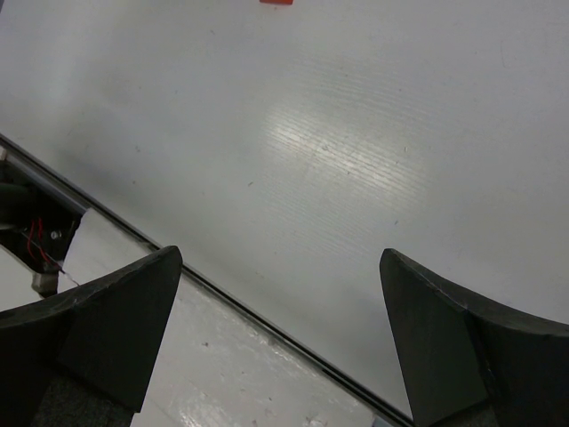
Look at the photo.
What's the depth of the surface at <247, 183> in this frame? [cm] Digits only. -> 34.9
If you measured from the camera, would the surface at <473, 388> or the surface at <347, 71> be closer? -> surface at <473, 388>
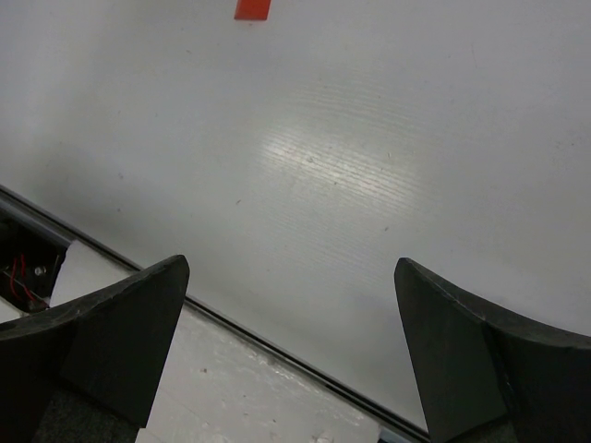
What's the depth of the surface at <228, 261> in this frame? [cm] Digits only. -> 35.6
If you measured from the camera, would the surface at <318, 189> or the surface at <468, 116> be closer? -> surface at <468, 116>
